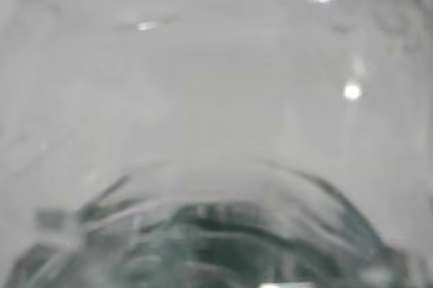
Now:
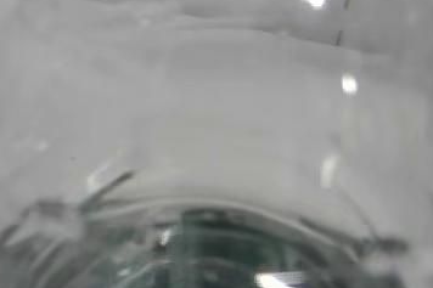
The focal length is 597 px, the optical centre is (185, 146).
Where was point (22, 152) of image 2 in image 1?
out of view
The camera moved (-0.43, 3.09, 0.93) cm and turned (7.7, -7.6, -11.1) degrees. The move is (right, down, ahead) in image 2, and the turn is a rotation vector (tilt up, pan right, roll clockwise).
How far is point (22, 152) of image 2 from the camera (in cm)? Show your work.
In image 1: out of view, so can't triangulate
Depth by eye ≈ 32.3 cm
